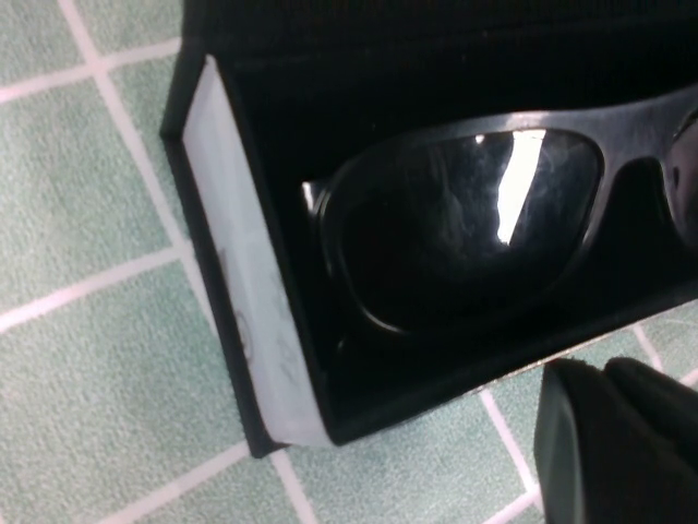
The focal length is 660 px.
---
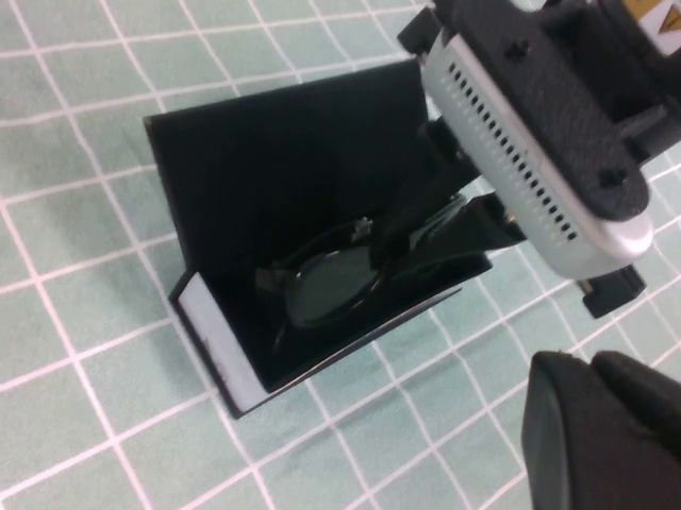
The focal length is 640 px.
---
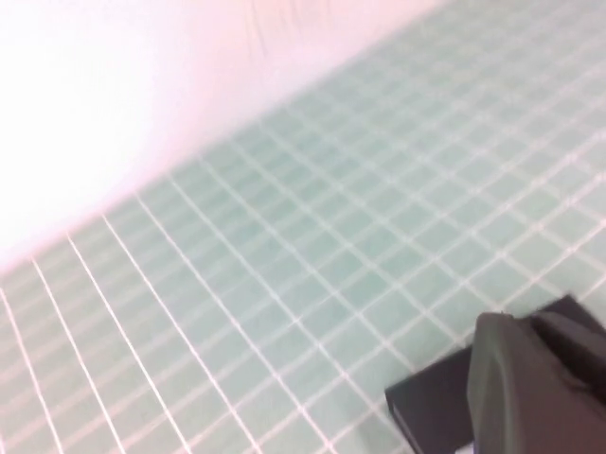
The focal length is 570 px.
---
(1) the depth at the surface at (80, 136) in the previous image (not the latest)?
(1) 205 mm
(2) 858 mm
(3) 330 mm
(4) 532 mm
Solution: 3
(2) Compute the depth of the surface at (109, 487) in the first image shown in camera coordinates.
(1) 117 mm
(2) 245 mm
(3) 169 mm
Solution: 1
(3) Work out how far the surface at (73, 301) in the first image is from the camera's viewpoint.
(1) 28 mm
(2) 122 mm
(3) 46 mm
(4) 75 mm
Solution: 2
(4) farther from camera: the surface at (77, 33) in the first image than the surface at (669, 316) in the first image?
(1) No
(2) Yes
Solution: 1
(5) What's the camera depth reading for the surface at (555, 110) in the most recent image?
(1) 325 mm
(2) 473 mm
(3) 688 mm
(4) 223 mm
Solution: 3
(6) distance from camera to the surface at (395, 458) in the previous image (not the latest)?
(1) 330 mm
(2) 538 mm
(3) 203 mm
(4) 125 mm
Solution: 1
